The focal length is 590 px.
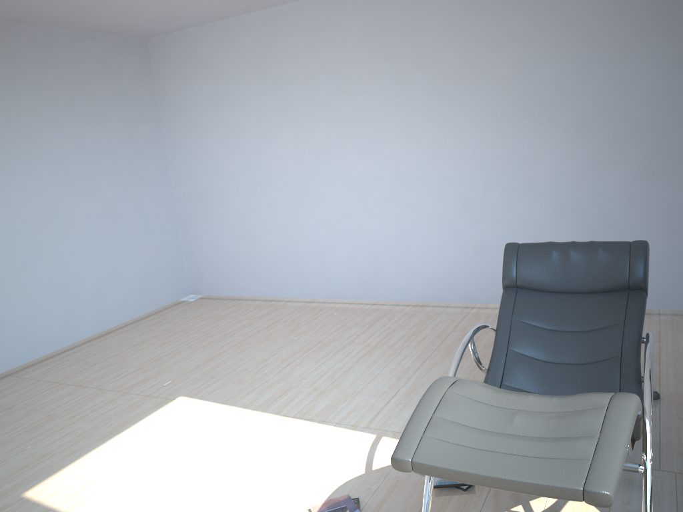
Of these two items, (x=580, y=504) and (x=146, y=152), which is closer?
(x=580, y=504)

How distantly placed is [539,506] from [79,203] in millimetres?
4844

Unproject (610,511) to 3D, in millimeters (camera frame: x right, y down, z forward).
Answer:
(1127, 1069, 2477)

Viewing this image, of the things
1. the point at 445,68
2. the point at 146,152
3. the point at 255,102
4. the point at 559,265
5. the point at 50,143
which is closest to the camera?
the point at 559,265

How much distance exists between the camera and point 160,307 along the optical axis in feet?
21.5

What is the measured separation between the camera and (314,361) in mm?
4553

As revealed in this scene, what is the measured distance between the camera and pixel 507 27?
4.73 metres

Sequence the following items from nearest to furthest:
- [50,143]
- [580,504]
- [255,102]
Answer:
[580,504] < [50,143] < [255,102]

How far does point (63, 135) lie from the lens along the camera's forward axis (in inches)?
217

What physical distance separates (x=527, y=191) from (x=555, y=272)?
74.9 inches

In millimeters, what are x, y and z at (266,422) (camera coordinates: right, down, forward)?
(-461, 1022, 3632)

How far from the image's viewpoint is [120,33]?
6.01 metres

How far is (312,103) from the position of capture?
5691 mm

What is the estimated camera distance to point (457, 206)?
17.2 feet

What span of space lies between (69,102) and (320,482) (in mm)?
4431

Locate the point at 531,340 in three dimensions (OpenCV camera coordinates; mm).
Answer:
(961, 426, 2986)

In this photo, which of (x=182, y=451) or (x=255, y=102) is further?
(x=255, y=102)

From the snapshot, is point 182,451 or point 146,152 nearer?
point 182,451

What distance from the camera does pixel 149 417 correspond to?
3.90 m

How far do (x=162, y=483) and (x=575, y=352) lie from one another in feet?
7.23

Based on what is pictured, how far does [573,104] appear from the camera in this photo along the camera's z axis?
464cm

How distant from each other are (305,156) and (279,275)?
4.36ft

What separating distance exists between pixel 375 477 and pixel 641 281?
1.65m
